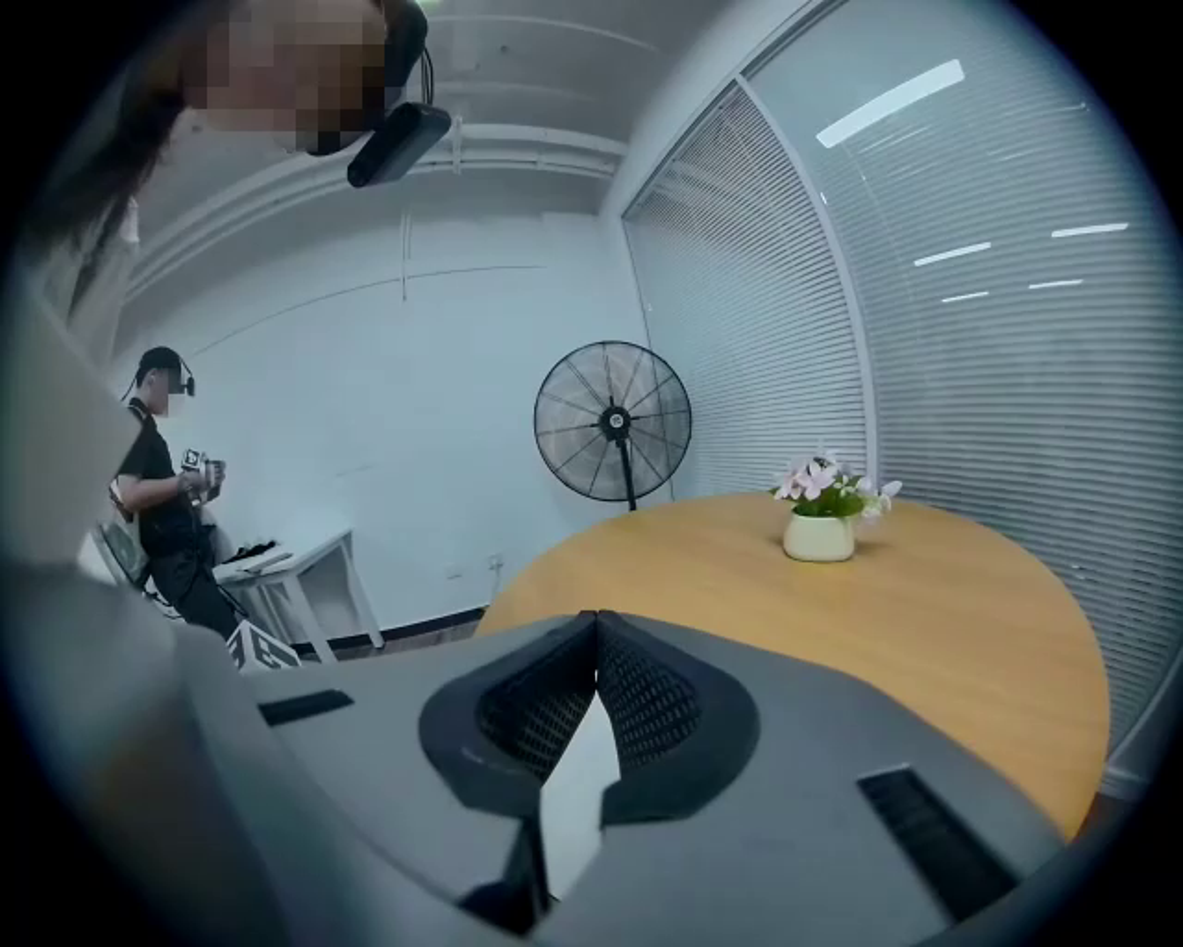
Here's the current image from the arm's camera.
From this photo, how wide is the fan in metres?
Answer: 0.75
